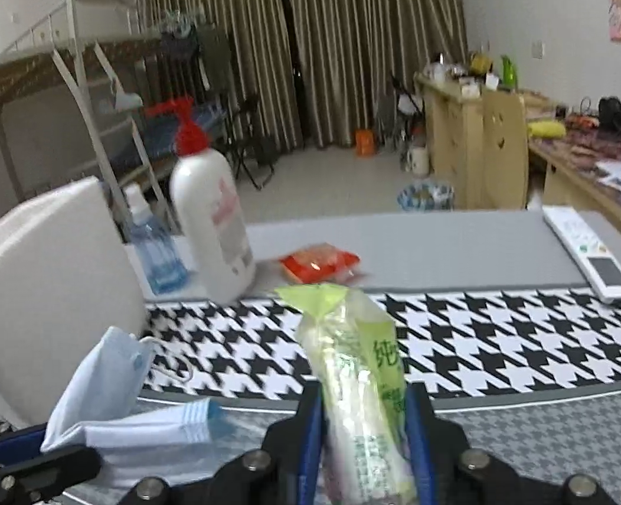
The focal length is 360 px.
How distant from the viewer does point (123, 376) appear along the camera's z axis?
170 millimetres

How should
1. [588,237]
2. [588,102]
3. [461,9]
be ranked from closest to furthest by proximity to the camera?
[588,237]
[588,102]
[461,9]

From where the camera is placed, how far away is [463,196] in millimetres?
1726

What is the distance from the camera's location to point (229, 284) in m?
0.342

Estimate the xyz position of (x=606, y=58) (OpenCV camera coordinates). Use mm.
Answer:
(1104, -839, 918)

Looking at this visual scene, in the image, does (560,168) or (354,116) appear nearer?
(560,168)

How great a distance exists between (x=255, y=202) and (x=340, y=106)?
1494 mm

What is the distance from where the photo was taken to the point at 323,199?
8.127 ft

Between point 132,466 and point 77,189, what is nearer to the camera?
point 132,466

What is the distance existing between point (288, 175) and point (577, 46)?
2.398 meters

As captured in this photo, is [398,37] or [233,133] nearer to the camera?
[398,37]

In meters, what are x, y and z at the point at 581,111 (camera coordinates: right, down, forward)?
(0.999, -0.592, 1.028)

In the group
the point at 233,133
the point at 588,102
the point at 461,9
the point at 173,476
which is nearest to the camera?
the point at 173,476

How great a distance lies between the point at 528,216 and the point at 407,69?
3.348 m

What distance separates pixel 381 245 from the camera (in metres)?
0.396

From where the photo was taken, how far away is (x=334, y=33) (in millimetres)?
3067

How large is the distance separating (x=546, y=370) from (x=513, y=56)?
246.2 cm

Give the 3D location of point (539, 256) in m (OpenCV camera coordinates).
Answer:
(0.240, -0.002, 0.329)

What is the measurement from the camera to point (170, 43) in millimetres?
2409

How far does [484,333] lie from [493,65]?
9.270 feet

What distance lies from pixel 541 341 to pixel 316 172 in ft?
9.429

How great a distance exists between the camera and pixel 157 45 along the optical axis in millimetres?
2627

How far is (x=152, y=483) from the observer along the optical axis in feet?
0.214
